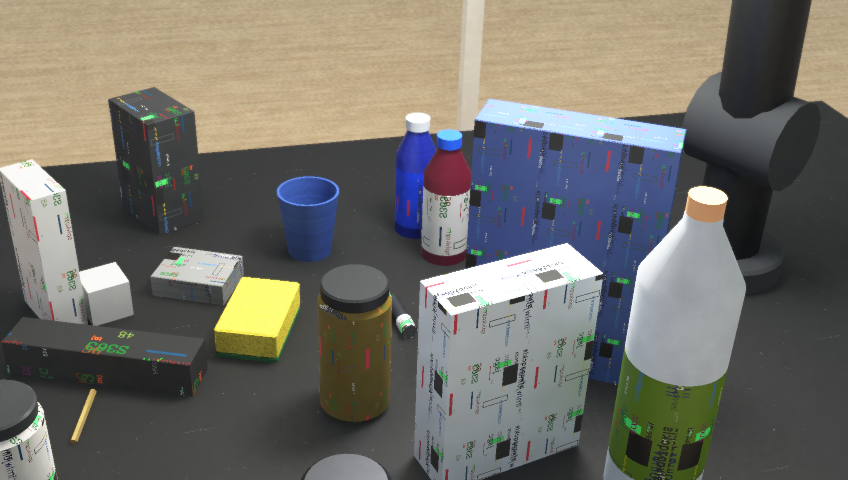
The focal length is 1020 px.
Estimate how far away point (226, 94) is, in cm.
339.5
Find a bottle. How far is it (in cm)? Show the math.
Location: (677, 348)
Edges: (628, 328), (732, 346)
Size in pixels = sqrt((732 - 628)**2 + (346 - 328)**2) = 106 px
Real size ~ 8.5 cm
Depth = focal length * real size / size in pixels = 1020 * 8.5 / 106 = 81.8 cm
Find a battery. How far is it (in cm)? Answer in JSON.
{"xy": [402, 318], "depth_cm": 115.1}
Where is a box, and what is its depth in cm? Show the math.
Location: (504, 362)
Edges: (417, 358), (589, 364)
Size in pixels = sqrt((589 - 417)**2 + (364 - 358)**2) = 172 px
Real size ~ 16.4 cm
Depth = focal length * real size / size in pixels = 1020 * 16.4 / 172 = 97.3 cm
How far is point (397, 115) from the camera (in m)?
3.294
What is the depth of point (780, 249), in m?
1.273
